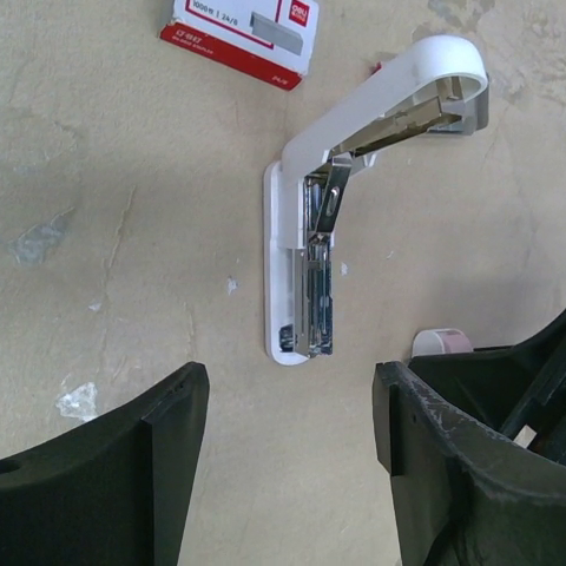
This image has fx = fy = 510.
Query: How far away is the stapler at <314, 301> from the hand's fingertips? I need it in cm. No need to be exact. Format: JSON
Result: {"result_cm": 10}
